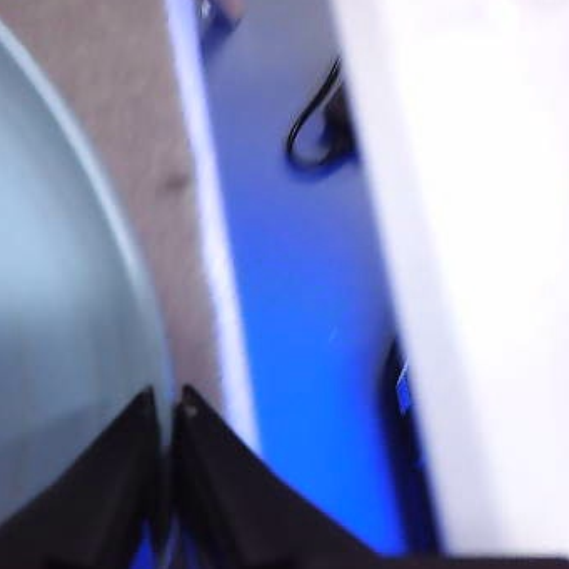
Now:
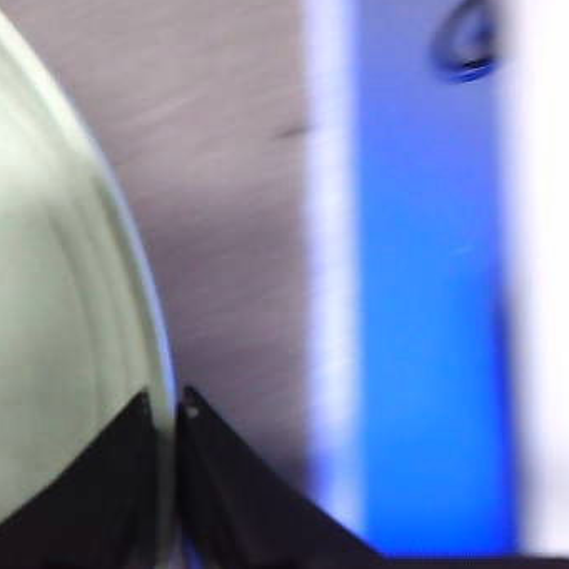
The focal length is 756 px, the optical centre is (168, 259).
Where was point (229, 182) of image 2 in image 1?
hidden
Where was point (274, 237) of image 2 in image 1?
[170, 286]
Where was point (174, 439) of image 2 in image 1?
on the gripper
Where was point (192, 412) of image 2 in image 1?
on the gripper
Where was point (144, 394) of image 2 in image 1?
on the gripper
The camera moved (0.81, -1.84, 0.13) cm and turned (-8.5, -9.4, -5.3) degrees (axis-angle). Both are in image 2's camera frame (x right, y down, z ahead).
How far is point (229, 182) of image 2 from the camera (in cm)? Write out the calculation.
In image 1: hidden, so can't triangulate
Depth by eye ~ 24.3 cm
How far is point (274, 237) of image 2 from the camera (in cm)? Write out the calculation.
In image 1: (170, 286)
Lens distortion: small
With the camera's turn undone = (170, 286) rotated by (8.5, 9.4, 5.3) degrees = (298, 179)
Shift in y = 179 - 237 = -58 px
Pixels from centre = 179 - 259 = -80 px
Depth = (focal length * move down - pixels from centre * move ahead) / shift = (756 * (-1.84) - (-80) * 0.13) / (-58) = (-1391.04 - (-10.4)) / (-58) = -1380.64 / (-58) = 23.8 cm
